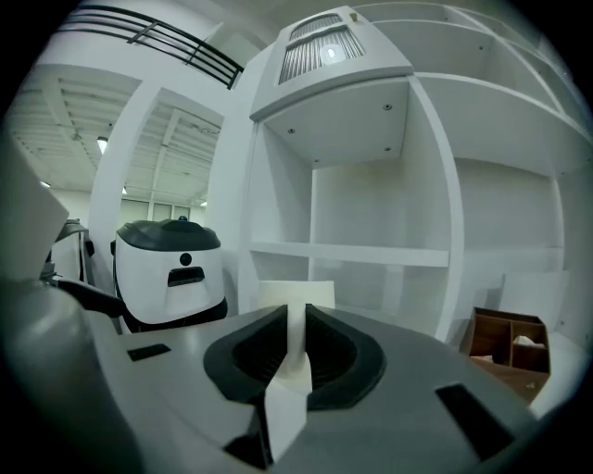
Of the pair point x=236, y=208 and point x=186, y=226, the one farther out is point x=236, y=208.
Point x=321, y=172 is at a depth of 48.1 cm.
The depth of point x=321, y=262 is 48.4 cm.
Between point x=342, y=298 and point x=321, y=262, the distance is 14.2 cm.
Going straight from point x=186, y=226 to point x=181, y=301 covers 31.6 cm.
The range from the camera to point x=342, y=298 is 43.5 cm.
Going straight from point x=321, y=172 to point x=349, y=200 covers 15.3 cm.
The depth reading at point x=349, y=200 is 42.8 cm.
